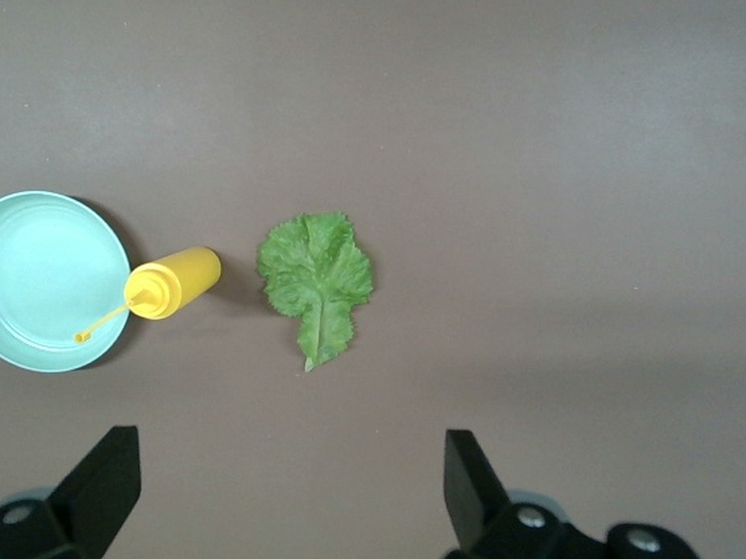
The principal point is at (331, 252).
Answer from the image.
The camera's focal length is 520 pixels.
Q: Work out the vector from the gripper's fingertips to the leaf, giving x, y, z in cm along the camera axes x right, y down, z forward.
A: (-1.0, -4.7, 38.2)
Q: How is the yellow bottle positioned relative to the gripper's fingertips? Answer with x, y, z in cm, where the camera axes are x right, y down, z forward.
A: (-12.4, -3.4, 25.7)
